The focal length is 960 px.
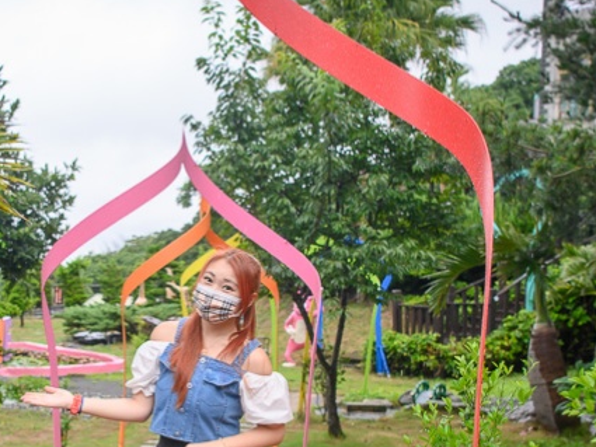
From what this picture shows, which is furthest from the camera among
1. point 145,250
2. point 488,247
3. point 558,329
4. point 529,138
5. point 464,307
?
point 145,250

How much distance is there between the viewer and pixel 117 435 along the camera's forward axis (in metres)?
11.9

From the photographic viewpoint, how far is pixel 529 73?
1312 inches

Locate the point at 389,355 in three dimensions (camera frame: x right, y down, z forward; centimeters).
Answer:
(171, 252, 1850)

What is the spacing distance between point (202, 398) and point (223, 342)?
24 cm

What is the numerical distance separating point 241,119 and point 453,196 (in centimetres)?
252

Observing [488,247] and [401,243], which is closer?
[488,247]

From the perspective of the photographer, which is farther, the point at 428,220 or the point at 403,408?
the point at 403,408

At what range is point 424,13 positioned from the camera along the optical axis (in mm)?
23637

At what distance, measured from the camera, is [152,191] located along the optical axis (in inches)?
222

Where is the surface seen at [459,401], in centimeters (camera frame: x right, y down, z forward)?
(187, 209, 1145)

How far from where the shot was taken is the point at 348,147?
392 inches

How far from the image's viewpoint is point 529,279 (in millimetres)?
13396

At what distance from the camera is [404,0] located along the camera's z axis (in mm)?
23701

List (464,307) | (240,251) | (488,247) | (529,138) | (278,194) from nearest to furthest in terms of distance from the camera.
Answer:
(488,247), (240,251), (529,138), (278,194), (464,307)

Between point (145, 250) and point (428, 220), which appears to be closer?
point (428, 220)

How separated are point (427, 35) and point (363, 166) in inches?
420

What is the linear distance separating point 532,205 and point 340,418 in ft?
19.3

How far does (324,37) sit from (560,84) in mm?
6337

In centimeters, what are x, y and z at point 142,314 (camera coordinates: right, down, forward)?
(-417, 244, 2547)

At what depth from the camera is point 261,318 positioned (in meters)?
26.4

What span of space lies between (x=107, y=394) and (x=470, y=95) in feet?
28.4

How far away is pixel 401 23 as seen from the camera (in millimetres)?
18880
